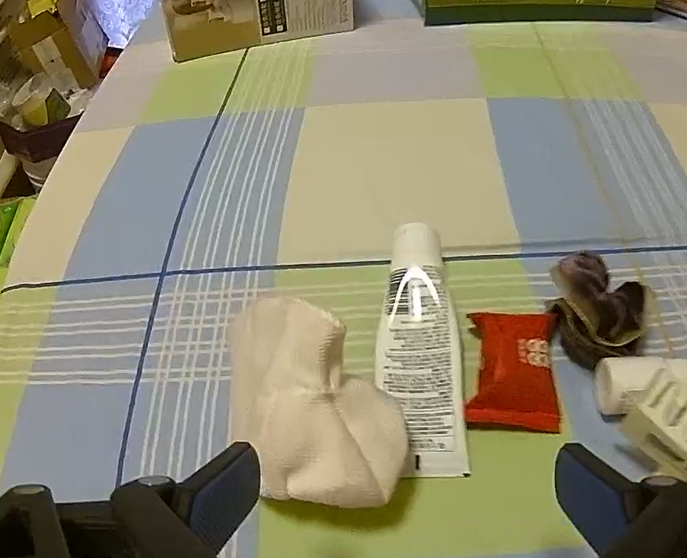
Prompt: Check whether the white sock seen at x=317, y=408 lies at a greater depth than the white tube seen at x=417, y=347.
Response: No.

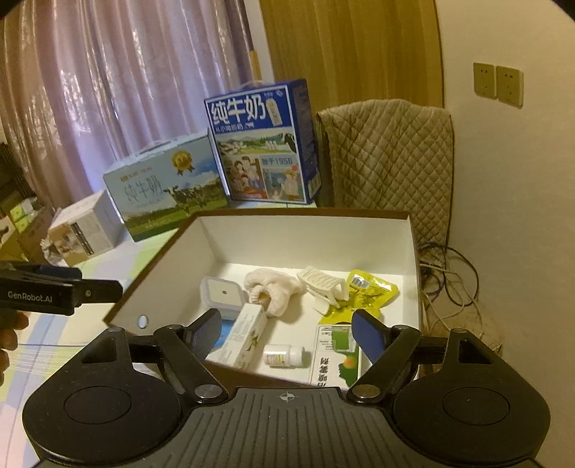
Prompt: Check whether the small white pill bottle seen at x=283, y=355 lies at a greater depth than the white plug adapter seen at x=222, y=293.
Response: No.

